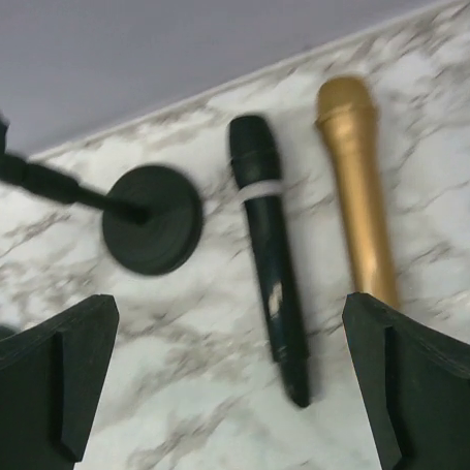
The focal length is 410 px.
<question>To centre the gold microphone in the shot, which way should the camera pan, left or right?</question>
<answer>right</answer>
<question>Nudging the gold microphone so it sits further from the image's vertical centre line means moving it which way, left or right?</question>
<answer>right</answer>
